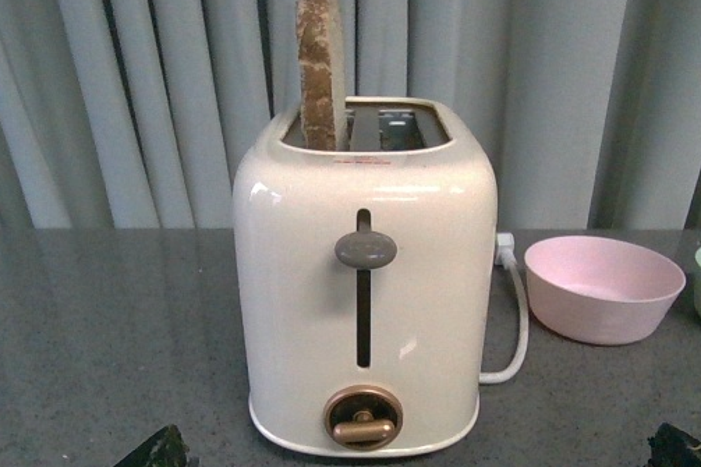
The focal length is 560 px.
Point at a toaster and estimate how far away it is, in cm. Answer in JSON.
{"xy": [364, 241], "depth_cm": 21.7}
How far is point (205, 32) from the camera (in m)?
0.522
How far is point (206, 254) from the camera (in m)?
0.556
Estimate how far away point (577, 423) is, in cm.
33.7
